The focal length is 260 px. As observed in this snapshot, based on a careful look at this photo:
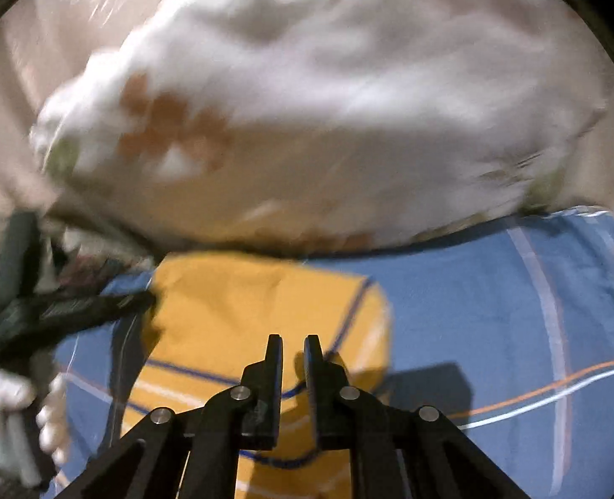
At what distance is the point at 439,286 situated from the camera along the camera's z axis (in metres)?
0.199

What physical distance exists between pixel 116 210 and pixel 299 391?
0.707 ft

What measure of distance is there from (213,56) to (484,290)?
0.797 ft

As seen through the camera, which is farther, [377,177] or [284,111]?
[377,177]

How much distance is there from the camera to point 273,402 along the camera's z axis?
7.3 cm

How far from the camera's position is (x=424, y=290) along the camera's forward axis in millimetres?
202

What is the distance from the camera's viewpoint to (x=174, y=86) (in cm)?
9.2

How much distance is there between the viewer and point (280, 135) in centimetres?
11.5

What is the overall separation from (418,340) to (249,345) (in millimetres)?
130

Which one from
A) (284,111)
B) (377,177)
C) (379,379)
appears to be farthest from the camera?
(379,379)

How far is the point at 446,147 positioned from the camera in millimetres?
110

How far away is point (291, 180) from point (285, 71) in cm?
6.3

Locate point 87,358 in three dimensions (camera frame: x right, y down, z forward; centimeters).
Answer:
(-32.9, 15.5, 25.6)

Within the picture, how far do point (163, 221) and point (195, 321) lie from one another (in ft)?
0.303

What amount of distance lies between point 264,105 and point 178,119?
46mm

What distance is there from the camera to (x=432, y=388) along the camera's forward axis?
0.153m

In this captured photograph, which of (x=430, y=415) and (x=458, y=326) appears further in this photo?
(x=458, y=326)

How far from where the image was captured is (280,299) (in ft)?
0.667

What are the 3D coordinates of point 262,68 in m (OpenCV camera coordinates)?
(-0.017, -0.078, 0.089)

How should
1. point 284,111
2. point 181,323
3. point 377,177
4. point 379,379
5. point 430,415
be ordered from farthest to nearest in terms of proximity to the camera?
point 181,323 > point 379,379 > point 377,177 > point 284,111 > point 430,415

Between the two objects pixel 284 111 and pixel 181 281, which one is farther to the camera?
pixel 181 281

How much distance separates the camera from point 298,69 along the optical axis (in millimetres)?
90

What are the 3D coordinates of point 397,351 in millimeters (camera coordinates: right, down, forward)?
(71, 76, 178)
